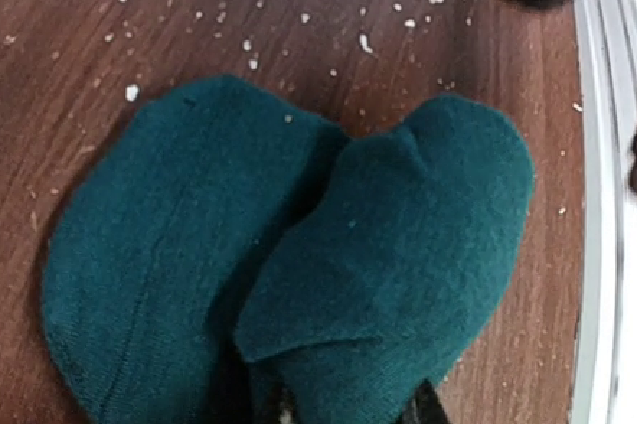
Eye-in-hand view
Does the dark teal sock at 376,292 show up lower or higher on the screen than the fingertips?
Higher.
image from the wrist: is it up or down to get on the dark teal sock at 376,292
Up.
